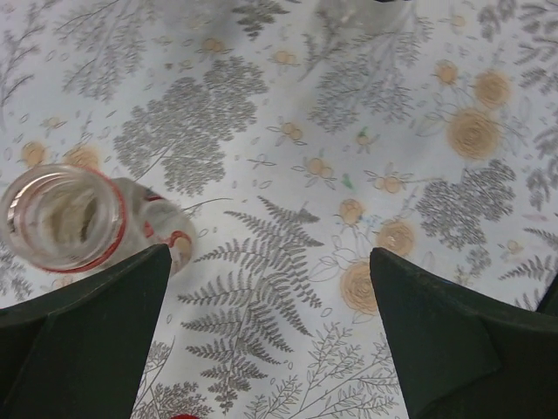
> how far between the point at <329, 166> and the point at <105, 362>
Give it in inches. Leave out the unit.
8.2
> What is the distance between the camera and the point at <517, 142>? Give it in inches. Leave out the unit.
10.6
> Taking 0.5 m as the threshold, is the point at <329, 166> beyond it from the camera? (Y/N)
N
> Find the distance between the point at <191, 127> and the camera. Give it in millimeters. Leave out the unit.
269
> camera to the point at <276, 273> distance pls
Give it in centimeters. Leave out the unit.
25.6
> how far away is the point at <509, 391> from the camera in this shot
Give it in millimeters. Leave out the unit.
65
